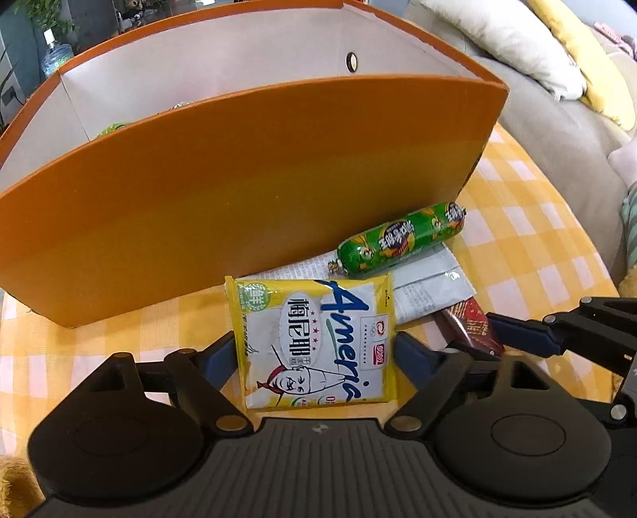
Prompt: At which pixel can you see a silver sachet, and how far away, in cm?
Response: [430, 283], 15.9 cm

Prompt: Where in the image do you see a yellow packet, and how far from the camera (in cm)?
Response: [319, 339], 13.1 cm

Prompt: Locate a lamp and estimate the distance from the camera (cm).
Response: I can't see the lamp here.

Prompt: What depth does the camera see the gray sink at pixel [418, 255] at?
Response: I don't see the gray sink anywhere in the frame.

